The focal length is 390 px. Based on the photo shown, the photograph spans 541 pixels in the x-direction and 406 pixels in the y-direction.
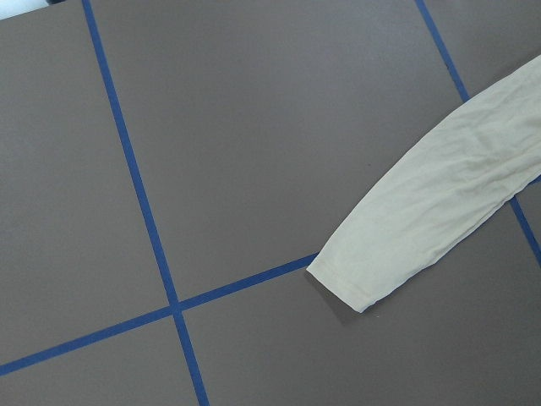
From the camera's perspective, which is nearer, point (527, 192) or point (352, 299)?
point (352, 299)

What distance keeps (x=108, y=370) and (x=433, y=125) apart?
0.45 m

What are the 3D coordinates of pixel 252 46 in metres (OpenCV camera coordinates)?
(-0.023, -0.192, 0.477)

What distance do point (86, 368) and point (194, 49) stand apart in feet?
1.23

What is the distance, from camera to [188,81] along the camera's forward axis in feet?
1.53

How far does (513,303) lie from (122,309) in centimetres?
42.2

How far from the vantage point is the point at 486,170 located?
0.45 meters

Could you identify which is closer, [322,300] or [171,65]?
[322,300]

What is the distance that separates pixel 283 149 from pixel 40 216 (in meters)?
0.28

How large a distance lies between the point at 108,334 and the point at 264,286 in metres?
0.17

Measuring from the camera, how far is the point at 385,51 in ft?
1.58

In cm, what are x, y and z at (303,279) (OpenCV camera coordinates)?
(3.5, 8.0, 42.6)

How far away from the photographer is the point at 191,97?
1.514 ft

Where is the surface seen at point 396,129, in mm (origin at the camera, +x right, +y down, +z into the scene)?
(147, -89, 463)

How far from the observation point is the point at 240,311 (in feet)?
1.37

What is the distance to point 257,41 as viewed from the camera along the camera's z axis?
0.48 meters

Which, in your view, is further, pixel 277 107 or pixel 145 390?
pixel 277 107

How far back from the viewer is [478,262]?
43.6 cm

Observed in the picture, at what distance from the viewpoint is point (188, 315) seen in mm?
414

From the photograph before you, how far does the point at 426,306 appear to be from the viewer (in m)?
0.42

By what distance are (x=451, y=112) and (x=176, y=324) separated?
1.308ft
